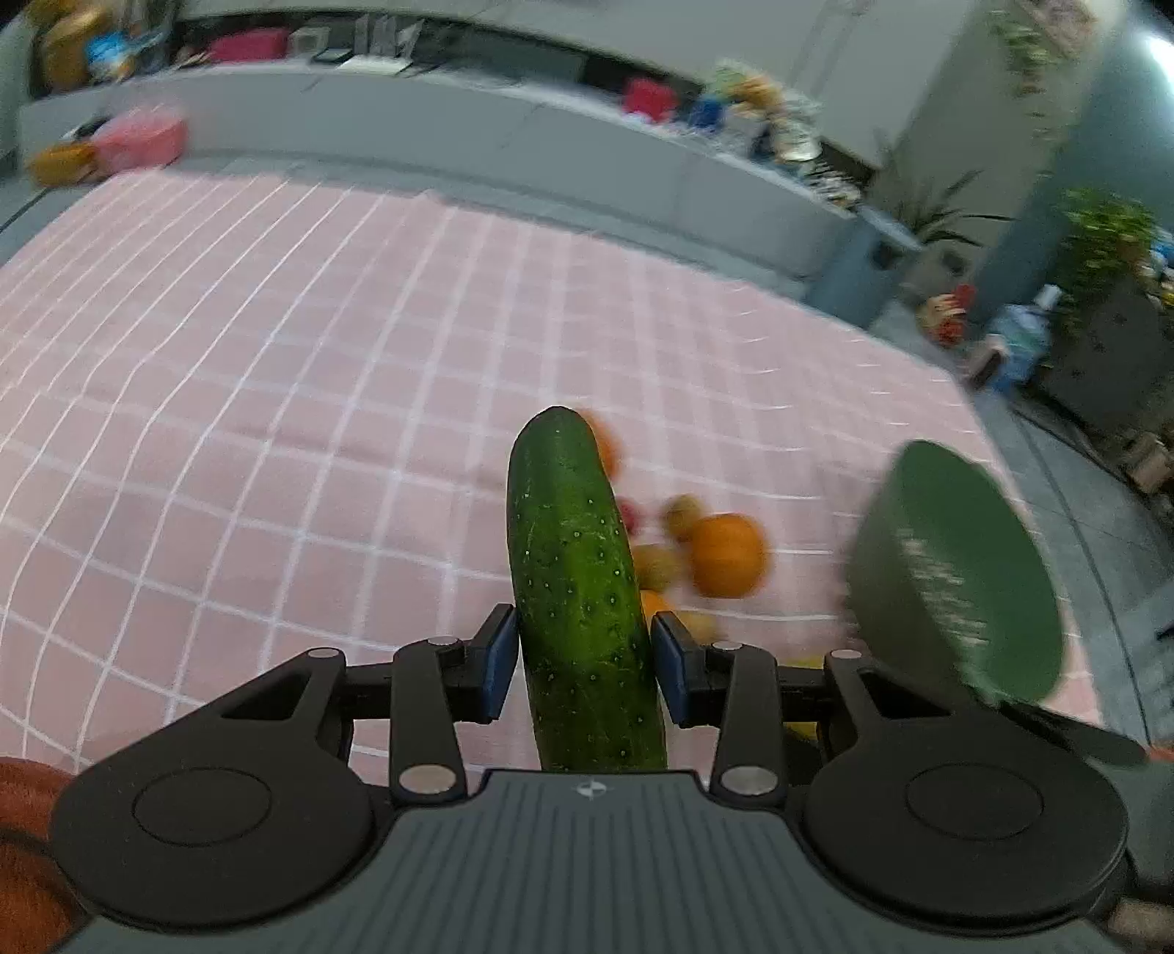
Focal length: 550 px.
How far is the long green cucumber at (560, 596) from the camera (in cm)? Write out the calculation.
True size ≈ 3.3 cm
Edges: (514, 604), (637, 584)
Size in pixels = sqrt((637 - 514)^2 + (604 - 584)^2) = 125 px
Depth = focal length * true size / size in pixels = 550 * 3.3 / 125 = 14.5 cm
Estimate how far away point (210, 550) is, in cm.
21.8
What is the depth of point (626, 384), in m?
0.386
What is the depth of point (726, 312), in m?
0.506
